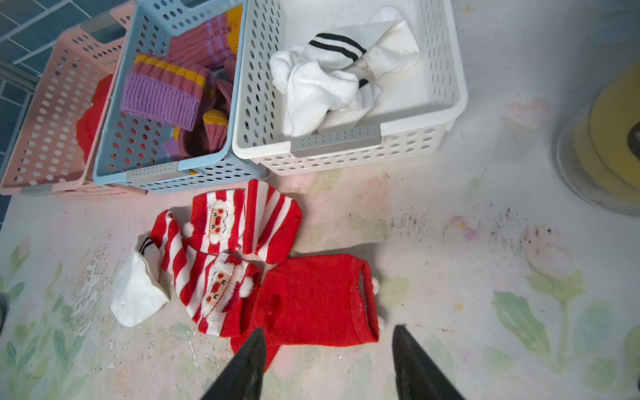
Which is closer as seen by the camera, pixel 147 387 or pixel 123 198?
pixel 147 387

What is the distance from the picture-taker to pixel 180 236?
0.306 m

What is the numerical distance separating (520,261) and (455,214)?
0.065 metres

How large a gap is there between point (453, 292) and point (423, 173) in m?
0.117

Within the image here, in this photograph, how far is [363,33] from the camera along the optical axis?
0.851ft

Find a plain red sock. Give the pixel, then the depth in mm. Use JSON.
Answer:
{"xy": [312, 297], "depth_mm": 241}

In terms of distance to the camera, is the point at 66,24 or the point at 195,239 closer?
the point at 195,239

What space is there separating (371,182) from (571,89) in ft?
0.701

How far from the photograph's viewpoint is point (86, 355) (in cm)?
33.4

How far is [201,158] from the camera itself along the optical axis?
235 mm

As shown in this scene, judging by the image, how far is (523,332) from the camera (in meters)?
0.193

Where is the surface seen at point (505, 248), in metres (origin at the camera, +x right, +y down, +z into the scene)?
(0.172, 0.036, 0.211)

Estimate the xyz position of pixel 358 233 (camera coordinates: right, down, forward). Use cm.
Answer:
(4.1, 2.8, 25.6)

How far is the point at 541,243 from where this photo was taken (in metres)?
0.204

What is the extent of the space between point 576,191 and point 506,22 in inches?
7.74

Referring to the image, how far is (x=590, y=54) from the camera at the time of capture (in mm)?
228

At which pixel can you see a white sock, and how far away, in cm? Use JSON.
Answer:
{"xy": [137, 291], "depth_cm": 30.1}

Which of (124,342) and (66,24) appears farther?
(66,24)

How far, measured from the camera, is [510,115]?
237mm
